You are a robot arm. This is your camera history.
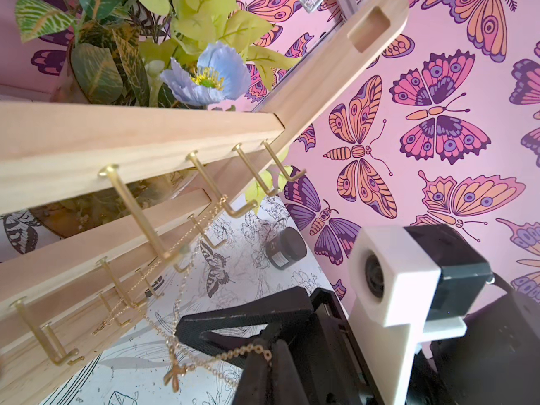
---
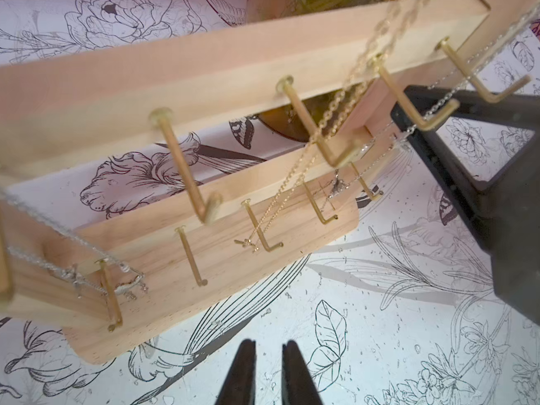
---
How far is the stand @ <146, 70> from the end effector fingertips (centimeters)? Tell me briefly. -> roughly 9.0 centimetres
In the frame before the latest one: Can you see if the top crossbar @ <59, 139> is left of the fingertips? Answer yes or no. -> yes
